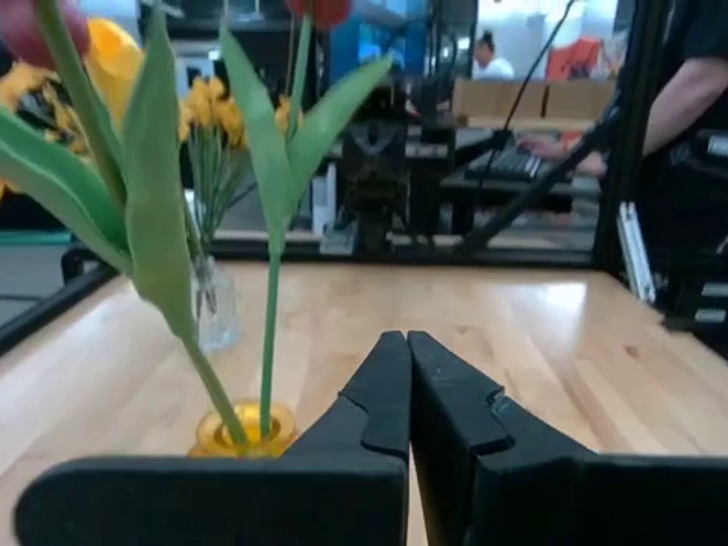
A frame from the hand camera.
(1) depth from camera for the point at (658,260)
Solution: around 77.5 cm
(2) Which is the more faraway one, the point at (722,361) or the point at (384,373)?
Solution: the point at (722,361)
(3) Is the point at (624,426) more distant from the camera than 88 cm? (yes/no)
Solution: no
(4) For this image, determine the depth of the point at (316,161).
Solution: around 24.0 cm
